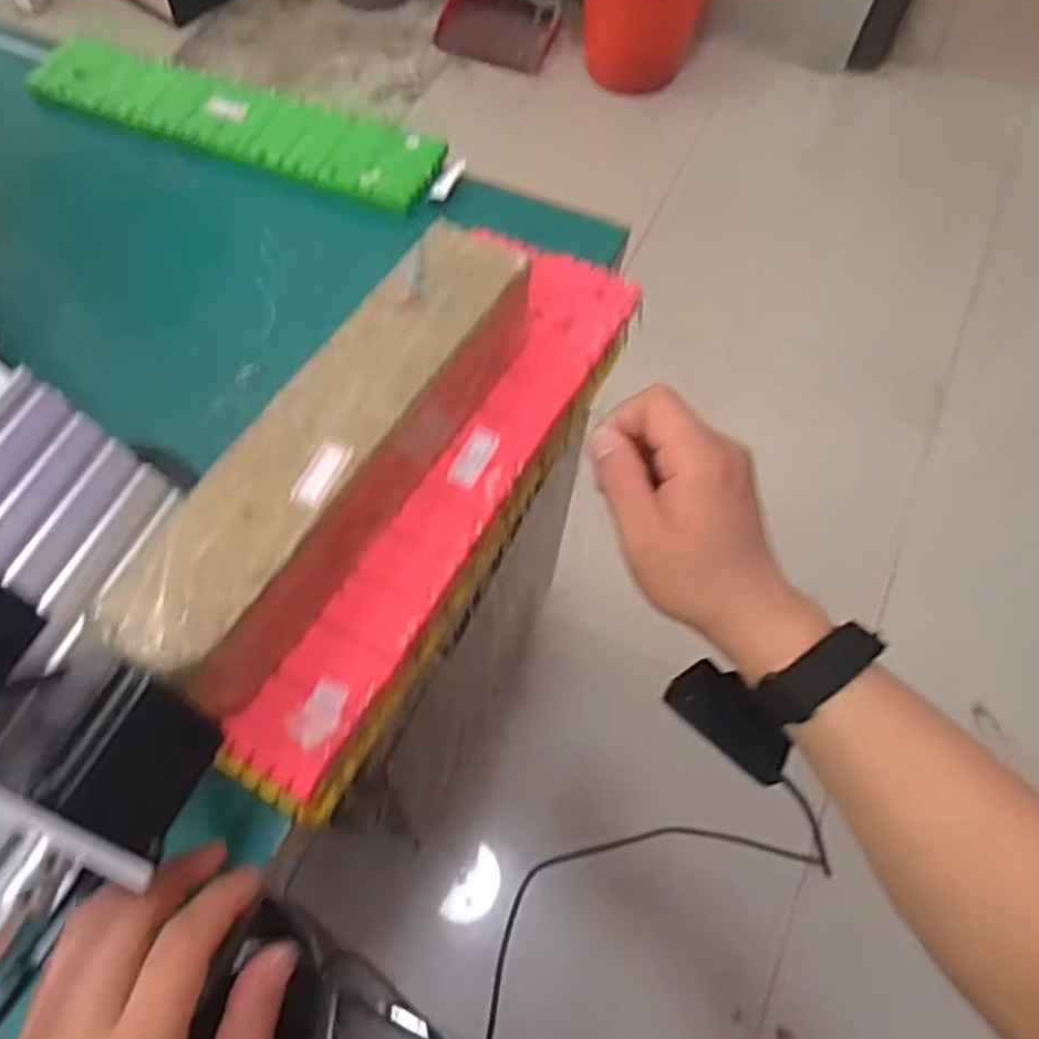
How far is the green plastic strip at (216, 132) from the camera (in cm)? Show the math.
Opposite edges: (43, 60), (436, 181)
Real size ≈ 32.2 cm
Size in pixels = √((436 − 43)² + (181 − 60)²) = 411 px
Focal length ≈ 810 px
Distance = focal length × real size / size in pixels = 810 × 32.2 / 411 = 63.5 cm
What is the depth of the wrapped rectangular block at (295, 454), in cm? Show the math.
Opposite edges: (500, 240), (156, 675)
Real size ≈ 27.7 cm
Size in pixels = √((500 − 156)² + (675 − 240)²) = 555 px
Distance = focal length × real size / size in pixels = 810 × 27.7 / 555 = 40.4 cm
